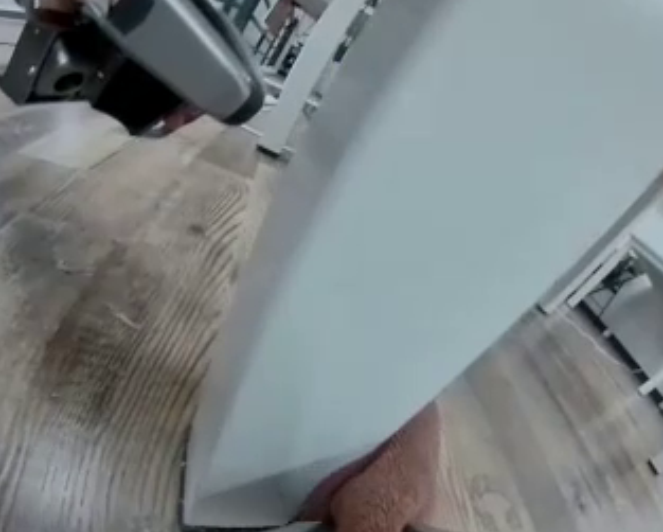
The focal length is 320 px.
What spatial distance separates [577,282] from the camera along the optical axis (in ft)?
3.347

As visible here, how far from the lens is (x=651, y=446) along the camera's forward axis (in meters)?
0.674

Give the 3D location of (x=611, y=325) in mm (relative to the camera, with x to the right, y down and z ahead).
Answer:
(2756, 405, 2471)

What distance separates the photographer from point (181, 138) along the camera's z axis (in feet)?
1.834

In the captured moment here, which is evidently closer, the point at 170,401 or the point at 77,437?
the point at 77,437

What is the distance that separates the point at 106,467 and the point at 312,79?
740mm

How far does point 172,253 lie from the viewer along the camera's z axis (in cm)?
28.5

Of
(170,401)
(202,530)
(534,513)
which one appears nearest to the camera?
(202,530)

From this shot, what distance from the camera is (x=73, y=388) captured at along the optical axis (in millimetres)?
142

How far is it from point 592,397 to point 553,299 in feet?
1.663

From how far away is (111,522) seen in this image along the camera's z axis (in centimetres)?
9.7

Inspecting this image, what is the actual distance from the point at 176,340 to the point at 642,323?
3.617 metres

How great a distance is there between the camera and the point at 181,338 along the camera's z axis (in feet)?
0.688

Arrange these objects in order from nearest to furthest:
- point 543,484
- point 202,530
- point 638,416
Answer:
1. point 202,530
2. point 543,484
3. point 638,416

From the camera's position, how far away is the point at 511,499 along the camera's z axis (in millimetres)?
213

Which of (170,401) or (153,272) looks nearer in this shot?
(170,401)

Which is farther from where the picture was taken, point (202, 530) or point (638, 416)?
point (638, 416)

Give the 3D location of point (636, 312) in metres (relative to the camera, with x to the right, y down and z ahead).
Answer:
(2.898, 0.234, 2.293)

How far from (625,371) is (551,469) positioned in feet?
7.601

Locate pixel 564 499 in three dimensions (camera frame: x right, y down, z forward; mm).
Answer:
(274, 254, 244)

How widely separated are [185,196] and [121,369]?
26.7 centimetres

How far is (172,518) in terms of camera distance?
11.2 centimetres

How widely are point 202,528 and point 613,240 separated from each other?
1376 millimetres
